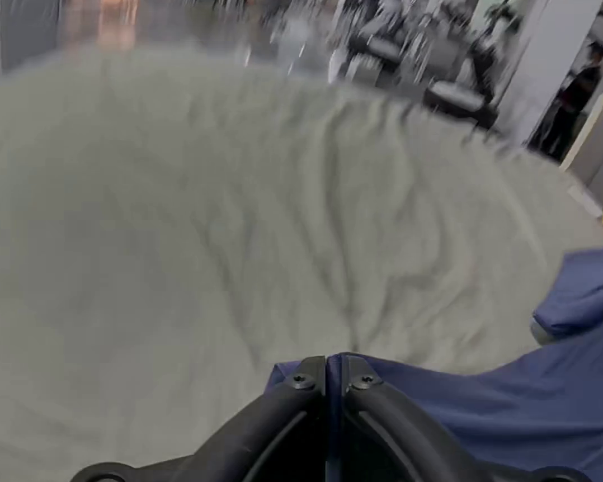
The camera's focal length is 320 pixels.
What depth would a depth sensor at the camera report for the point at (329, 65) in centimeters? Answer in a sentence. The distance from the camera to the point at (329, 65) is 335.1 cm.
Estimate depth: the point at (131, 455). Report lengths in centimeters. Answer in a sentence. The point at (131, 455) lies at roughly 18.0 cm from the camera.
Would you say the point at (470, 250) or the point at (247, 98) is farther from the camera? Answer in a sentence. Between the point at (470, 250) and the point at (247, 98), the more distant from the lens is the point at (247, 98).
